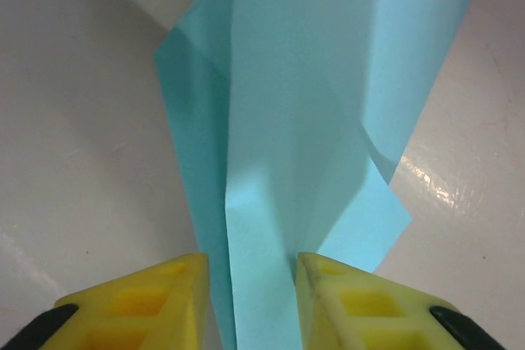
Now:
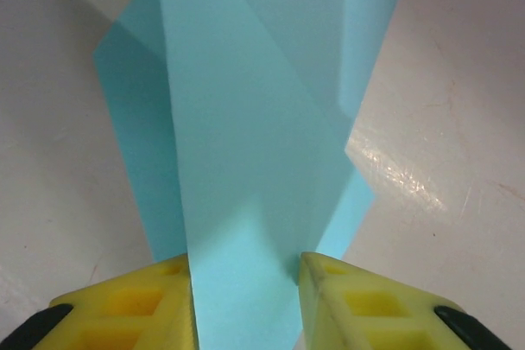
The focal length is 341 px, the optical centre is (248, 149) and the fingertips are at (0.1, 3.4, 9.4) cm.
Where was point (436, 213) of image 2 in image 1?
[487, 234]
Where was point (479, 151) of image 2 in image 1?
out of view
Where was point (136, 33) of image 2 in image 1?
[194, 41]
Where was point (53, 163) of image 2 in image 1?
[112, 172]
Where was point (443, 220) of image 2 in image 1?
[494, 243]
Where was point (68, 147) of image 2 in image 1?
[127, 156]
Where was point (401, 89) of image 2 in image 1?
[456, 106]
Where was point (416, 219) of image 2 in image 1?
[466, 240]
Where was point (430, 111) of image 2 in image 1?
[484, 130]
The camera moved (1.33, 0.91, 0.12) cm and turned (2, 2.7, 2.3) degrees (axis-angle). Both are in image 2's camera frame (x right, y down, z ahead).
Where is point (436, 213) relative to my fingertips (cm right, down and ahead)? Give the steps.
In image 1: (487, 234)
Lens distortion: small
With the camera's turn undone = (487, 234) rotated by (-2, -2.7, -2.3) degrees = (469, 235)
Disparity in x = 469 - 436 = 33 px
Pixels from centre = 469 - 248 = 221 px
Depth = (focal length × move right - pixels from centre × move ahead) / disparity = (341 × 1.33 - 221 × 0.12) / 33 = (453.53 - 26.52) / 33 = 427.01 / 33 = 12.9 cm
Right of the camera = (x - centre x) × depth / focal length = (436 - 248) × 12.9 / 341 = 7.1 cm
Down from the camera = (y - centre y) × depth / focal length = (213 - 149) × 12.9 / 341 = 2.4 cm
From the fingertips = (right, down, depth) - fingertips = (7.1, 2.4, 12.9) - (0.1, 3.4, 9.4) = (7.0, -1.0, 3.5) cm
Is that point where the fingertips would close? no
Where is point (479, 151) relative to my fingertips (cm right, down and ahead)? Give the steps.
In image 1: out of view, so can't triangulate
Depth by eye ≈ 13.7 cm
Right of the camera = (x - centre x) × depth / focal length = (479 - 248) × 13.7 / 341 = 9.3 cm
Down from the camera = (y - centre y) × depth / focal length = (151 - 149) × 13.7 / 341 = 0.1 cm
From the fingertips = (right, down, depth) - fingertips = (9.3, 0.1, 13.7) - (0.1, 3.4, 9.4) = (9.2, -3.3, 4.3) cm
Is that point where the fingertips would close? no
